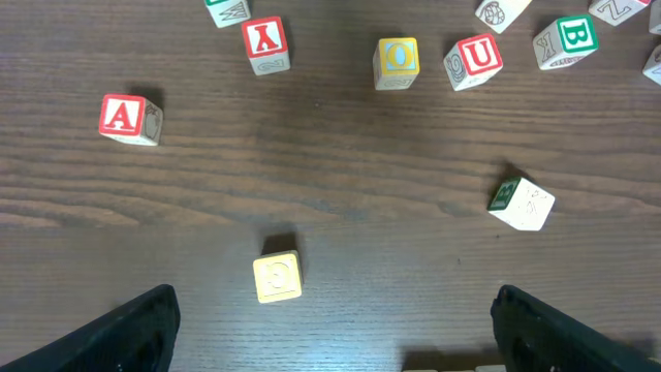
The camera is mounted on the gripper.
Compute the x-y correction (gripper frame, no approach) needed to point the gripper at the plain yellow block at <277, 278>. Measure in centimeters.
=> You'd move 3.9 centimeters left and 8.9 centimeters down.
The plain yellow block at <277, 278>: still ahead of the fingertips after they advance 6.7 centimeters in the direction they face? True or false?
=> true
